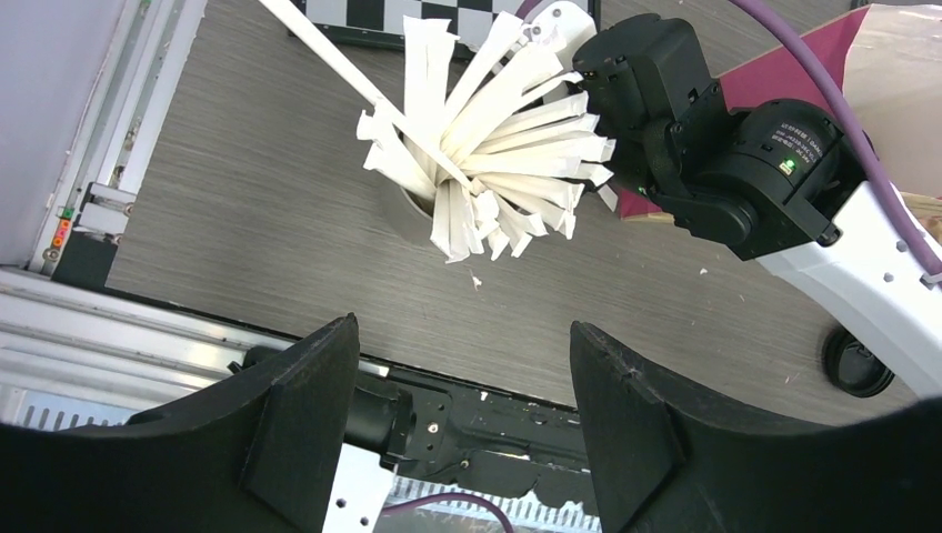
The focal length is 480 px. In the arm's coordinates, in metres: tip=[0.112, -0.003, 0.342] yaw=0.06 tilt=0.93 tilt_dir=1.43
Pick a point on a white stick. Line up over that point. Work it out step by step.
White stick: at (567, 108)
Where the gripper would land: (379, 298)
Gap right in the picture ≈ 0.099 m
Gap up in the picture ≈ 0.123 m
Picture right, in the arm's axes = (cos(yaw), sin(yaw)) = (cos(0.06), sin(0.06)) = (0.998, 0.060)
Picture up, in the arm's axes = (-sin(yaw), cos(yaw)) = (-0.060, 0.998)
Move = gap right × picture right + gap up × picture up = 0.099 × (0.998, 0.060) + 0.123 × (-0.060, 0.998) = (0.091, 0.129) m
New position = tip + move = (0.112, -0.003) + (0.091, 0.129) = (0.203, 0.126) m
Length of the move = √(0.091² + 0.129²) = 0.158 m
Lined up before moving (within 0.02 m)? 0.158 ≥ 0.02, so no
